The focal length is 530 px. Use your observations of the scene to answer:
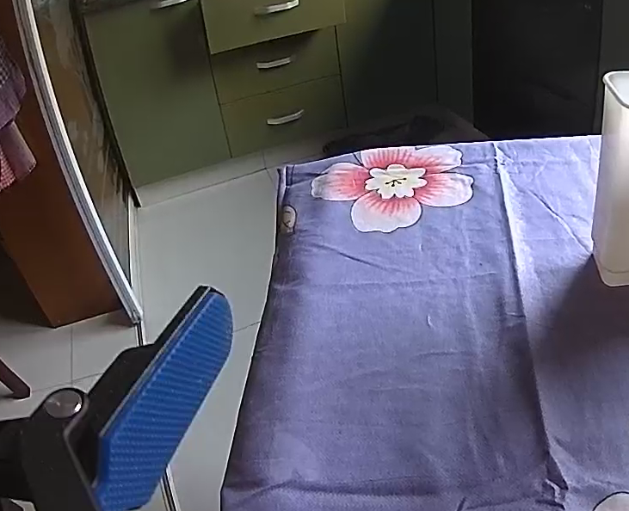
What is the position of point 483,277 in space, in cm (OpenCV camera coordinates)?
(13.5, 2.0, 41.5)

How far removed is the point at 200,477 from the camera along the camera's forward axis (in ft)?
3.701

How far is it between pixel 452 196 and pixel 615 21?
912 mm

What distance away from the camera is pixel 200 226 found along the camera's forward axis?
187.4 cm

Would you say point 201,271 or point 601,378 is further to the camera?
point 201,271

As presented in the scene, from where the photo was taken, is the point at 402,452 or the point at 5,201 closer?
the point at 402,452

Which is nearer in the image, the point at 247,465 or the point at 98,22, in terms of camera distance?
the point at 247,465

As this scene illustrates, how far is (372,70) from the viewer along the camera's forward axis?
195.8 cm

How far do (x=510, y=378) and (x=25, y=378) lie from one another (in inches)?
59.62

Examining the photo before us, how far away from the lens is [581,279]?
15.25 inches

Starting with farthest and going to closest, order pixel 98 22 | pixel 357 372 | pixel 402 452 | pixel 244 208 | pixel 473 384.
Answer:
pixel 244 208 → pixel 98 22 → pixel 357 372 → pixel 473 384 → pixel 402 452

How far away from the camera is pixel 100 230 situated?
132.9cm

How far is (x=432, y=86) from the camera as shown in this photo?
2.086 metres

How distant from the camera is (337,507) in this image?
0.294m

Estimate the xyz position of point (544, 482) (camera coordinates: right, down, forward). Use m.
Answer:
(0.124, 0.140, 0.273)

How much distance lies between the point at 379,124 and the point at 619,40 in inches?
46.97

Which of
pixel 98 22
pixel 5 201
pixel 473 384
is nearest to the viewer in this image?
pixel 473 384

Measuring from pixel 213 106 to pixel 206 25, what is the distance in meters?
0.340

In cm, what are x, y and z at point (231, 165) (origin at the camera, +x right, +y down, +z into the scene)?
(-32.8, -33.7, 204.0)

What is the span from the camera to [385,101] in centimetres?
207.5

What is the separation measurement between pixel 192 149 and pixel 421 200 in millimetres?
1585

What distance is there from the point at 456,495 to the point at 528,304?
6.60 inches

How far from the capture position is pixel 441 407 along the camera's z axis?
33.3 cm
